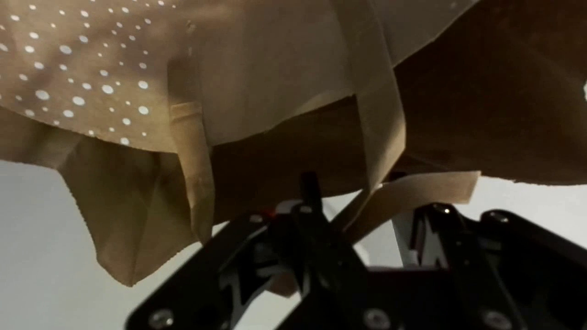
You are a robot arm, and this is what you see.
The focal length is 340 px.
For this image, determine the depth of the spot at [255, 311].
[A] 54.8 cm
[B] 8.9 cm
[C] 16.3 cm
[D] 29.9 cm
A

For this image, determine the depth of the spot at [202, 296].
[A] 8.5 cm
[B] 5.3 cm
A

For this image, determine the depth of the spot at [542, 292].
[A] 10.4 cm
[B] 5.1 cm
A

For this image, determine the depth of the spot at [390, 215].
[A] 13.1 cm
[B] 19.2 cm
A

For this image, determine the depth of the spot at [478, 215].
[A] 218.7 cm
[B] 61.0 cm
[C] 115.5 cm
B

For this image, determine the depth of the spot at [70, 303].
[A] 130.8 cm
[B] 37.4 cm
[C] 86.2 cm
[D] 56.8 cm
D

